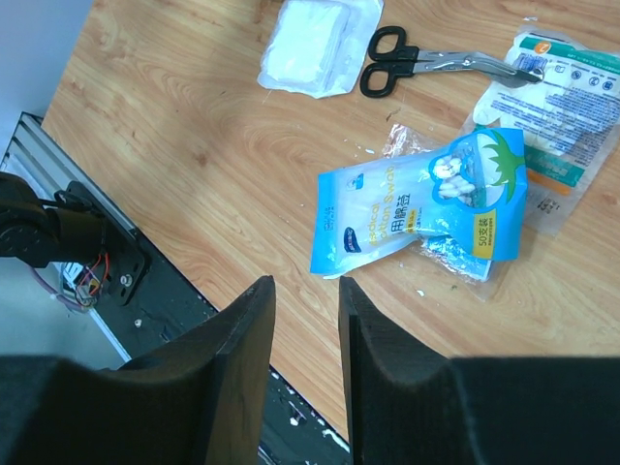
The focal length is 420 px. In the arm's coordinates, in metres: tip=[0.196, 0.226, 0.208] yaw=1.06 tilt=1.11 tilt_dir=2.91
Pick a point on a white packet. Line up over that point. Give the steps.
White packet: at (325, 28)
Going straight down, the gripper lands at: (437, 294)
Error right in the image ≈ -0.085 m
Error up in the image ≈ 0.237 m
Image right, in the arm's axes = (cos(yaw), sin(yaw)) = (cos(1.06), sin(1.06)) = (0.489, 0.872)
Image up, in the arm's axes = (-sin(yaw), cos(yaw)) = (-0.872, 0.489)
Move = error right × image right + error up × image up = -0.085 × (0.489, 0.872) + 0.237 × (-0.872, 0.489) = (-0.248, 0.042) m
Target = tip + move = (0.196, 0.226) + (-0.248, 0.042) = (-0.052, 0.268) m
Length of the move = √((-0.248)² + 0.042²) = 0.252 m
Lined up before the move (within 0.02 m)? 0.252 ≥ 0.02, so no
